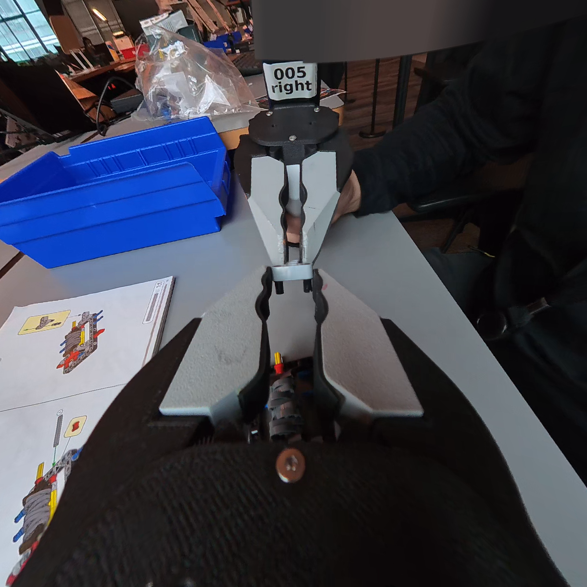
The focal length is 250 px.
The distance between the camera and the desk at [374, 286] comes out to 24.9 cm.
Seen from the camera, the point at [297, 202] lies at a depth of 22.1 cm.
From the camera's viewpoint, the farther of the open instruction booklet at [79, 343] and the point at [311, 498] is the open instruction booklet at [79, 343].
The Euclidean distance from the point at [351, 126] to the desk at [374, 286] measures 287.6 cm.
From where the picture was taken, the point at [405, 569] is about 3.8 cm away.
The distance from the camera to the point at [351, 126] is 251.5 cm.
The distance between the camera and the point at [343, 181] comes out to 16.9 cm.
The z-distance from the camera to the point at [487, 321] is 23.9 cm.
